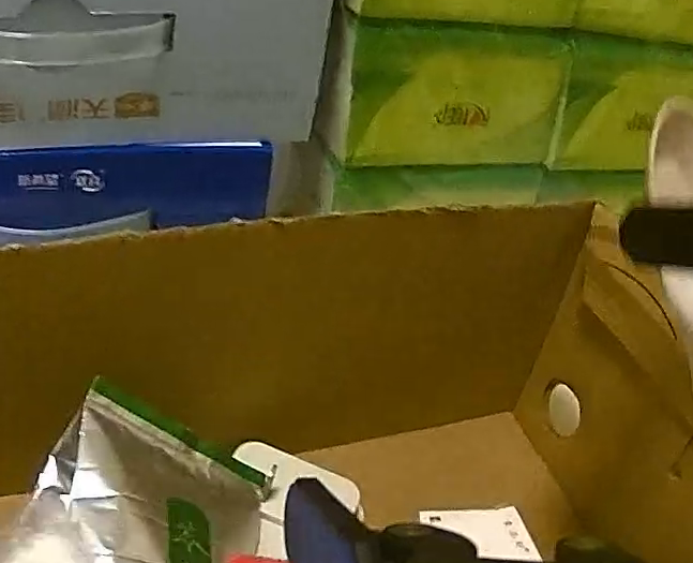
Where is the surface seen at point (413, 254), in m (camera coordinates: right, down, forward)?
(0.027, -0.010, 0.314)

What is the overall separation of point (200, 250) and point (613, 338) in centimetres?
18.7

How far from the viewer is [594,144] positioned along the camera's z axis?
0.47m

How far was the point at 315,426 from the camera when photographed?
1.152 ft

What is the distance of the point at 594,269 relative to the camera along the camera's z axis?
0.35 meters

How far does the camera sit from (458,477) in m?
0.37

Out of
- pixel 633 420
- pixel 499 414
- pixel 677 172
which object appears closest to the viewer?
pixel 677 172

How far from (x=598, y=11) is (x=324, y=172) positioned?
0.611 feet

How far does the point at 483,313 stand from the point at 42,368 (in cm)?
18.9

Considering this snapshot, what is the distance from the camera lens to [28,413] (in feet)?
0.91

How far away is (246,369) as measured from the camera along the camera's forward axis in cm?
31.0

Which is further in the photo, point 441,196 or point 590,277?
point 441,196

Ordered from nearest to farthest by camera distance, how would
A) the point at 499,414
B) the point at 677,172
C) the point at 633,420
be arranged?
1. the point at 677,172
2. the point at 633,420
3. the point at 499,414

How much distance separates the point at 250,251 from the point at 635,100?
0.30m

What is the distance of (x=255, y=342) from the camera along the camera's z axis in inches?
11.99

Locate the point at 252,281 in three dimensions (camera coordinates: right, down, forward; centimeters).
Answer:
(-3.4, 0.0, 28.8)

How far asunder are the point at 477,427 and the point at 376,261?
0.444 feet

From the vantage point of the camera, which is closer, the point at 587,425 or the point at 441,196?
the point at 587,425

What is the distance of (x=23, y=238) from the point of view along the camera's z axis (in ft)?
1.29

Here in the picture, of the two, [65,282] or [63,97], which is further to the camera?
[63,97]

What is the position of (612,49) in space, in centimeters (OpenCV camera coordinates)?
(16.2, -13.3, 44.1)

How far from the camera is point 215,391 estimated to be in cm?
30.9

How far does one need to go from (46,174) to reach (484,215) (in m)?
0.22
